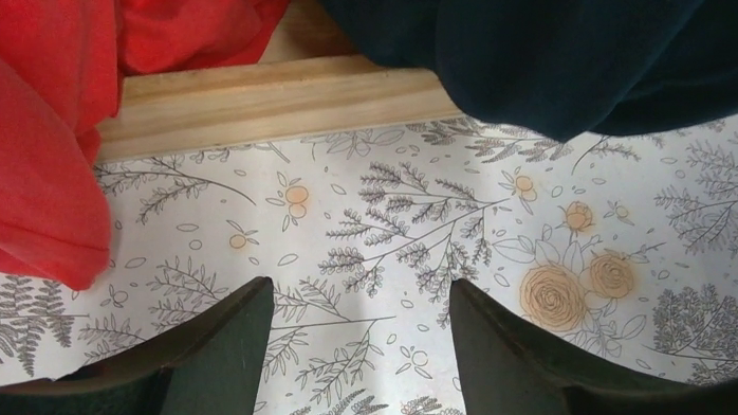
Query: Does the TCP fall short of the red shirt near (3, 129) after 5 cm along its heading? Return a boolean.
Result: false
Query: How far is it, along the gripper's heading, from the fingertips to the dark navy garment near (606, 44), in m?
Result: 0.028 m
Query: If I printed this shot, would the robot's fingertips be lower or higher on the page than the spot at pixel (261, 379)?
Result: higher
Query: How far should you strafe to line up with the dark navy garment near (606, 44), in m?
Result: right by 0.063 m
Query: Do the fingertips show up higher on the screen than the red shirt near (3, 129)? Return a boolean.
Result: false
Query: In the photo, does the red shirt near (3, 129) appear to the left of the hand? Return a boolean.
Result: true
